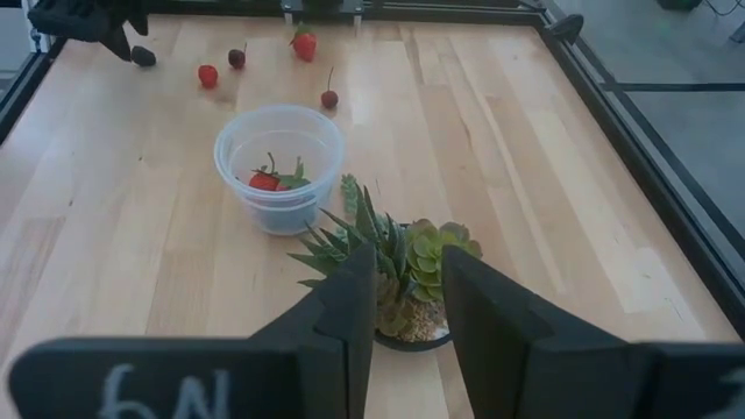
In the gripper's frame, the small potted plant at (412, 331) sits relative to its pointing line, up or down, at 116 millimeters down.
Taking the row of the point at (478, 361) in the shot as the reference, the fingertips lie above it.
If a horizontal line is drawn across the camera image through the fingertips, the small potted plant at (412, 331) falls below it.
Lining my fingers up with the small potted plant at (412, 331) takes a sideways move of 18 millimeters right.
